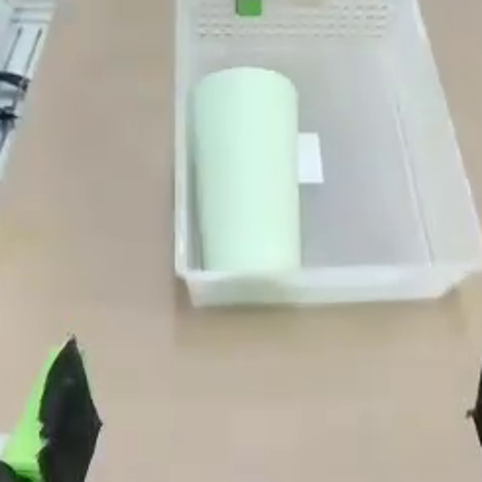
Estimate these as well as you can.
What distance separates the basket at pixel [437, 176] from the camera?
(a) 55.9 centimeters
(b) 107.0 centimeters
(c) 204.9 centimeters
a
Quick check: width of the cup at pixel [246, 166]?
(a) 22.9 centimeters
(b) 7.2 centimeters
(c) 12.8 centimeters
b
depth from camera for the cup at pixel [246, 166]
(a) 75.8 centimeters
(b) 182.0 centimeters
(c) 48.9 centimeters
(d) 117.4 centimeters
c
